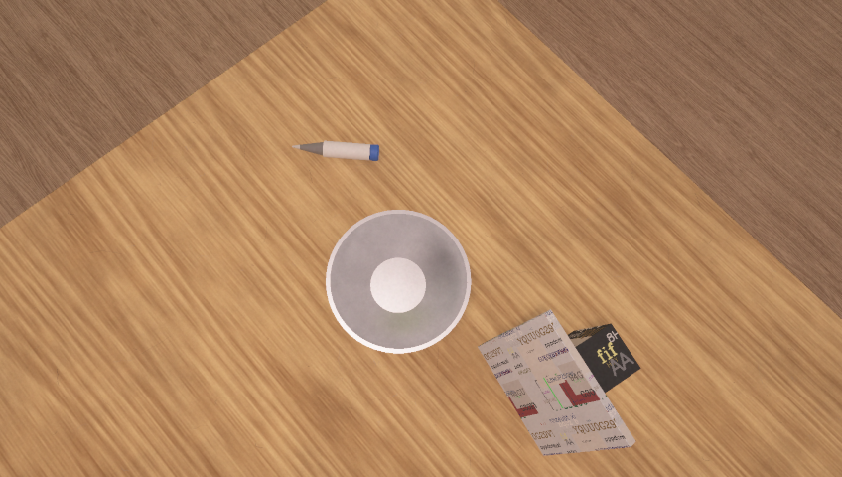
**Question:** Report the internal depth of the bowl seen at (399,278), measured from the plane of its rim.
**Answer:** 4 cm.

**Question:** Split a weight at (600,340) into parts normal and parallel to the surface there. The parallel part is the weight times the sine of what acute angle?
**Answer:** 0 deg.

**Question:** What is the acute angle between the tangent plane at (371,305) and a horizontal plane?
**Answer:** 34 deg.

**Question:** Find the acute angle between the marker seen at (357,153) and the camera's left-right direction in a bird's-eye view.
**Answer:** 3 deg.

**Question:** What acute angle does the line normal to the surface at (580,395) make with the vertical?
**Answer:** 67 deg.

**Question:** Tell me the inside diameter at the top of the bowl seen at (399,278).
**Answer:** 13 cm.

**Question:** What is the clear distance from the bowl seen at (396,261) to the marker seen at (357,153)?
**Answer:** 7 cm.

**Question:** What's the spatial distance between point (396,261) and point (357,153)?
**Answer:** 12 cm.

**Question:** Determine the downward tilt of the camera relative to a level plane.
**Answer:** 75 deg.

